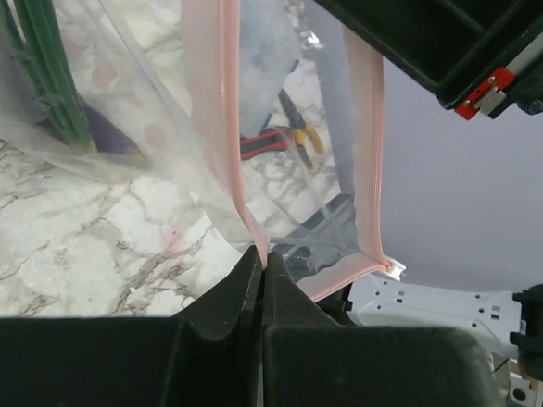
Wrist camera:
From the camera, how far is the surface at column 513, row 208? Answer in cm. 62.0 centimetres.
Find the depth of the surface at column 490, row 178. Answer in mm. 624 millimetres.
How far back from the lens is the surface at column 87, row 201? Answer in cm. 36.1 centimetres.
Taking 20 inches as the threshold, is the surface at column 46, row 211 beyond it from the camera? No.
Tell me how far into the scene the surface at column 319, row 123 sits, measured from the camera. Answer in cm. 69.9 centimetres.
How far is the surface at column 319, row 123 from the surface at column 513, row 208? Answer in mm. 378 millimetres.
